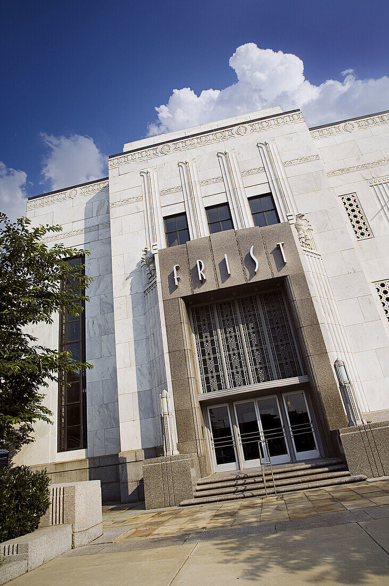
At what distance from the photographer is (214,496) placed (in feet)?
35.3

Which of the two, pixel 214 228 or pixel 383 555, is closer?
pixel 383 555

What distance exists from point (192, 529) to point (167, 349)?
7.38 m

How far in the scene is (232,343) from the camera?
1470 cm

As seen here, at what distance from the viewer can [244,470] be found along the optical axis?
517 inches

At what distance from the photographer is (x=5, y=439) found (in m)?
14.3

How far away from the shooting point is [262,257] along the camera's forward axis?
48.0ft

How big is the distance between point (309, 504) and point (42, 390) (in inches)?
526

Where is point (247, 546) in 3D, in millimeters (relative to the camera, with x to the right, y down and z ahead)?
(798, 3796, 5379)

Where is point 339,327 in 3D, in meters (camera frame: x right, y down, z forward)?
(5.63, 1.33, 13.94)

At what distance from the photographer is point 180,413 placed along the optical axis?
43.5 feet

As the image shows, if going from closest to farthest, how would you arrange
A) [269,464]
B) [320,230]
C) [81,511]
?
[81,511] → [269,464] → [320,230]

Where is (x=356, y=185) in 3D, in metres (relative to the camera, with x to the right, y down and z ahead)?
(8.02, -5.34, 17.78)

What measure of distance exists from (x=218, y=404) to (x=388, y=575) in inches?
445

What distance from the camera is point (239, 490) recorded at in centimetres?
1081

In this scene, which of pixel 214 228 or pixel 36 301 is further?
pixel 214 228

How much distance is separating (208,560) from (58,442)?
43.0 ft

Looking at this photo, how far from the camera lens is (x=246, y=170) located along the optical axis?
17594mm

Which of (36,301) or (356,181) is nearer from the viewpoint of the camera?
(36,301)

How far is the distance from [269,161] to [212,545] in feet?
52.7

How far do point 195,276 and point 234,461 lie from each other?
7.40 m

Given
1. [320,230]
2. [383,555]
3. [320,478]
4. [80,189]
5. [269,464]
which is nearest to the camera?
[383,555]

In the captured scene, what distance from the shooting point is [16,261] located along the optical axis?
437 inches
